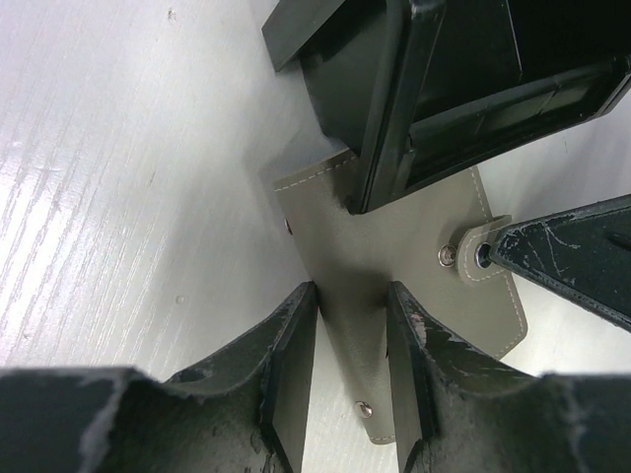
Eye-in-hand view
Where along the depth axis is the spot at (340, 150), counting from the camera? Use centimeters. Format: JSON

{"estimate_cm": 15.0}

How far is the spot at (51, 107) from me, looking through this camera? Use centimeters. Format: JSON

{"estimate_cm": 12.1}

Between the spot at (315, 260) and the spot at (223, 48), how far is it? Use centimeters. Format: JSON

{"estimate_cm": 7.2}

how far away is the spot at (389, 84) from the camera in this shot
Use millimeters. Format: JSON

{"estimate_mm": 85}

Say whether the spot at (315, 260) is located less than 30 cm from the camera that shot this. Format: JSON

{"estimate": true}

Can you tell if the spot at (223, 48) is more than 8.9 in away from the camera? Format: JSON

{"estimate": false}

